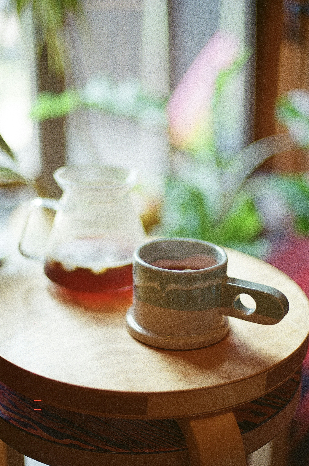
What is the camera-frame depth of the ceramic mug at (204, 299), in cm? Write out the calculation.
Edge pixels: (128, 311), (288, 311)
Actual size across the line of sight ≈ 18.0 cm
Apparent size = 288 - 128 = 160 px
Focal length ≈ 420 px
Distance from the camera = focal length × actual size / apparent size = 420 × 18.0 / 160 = 47.2 cm
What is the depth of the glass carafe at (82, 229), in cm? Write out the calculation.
Edge pixels: (83, 165), (83, 293)
Actual size across the line of sight ≈ 19.2 cm
Apparent size = 293 - 165 = 128 px
Distance from the camera = focal length × actual size / apparent size = 420 × 19.2 / 128 = 63.0 cm
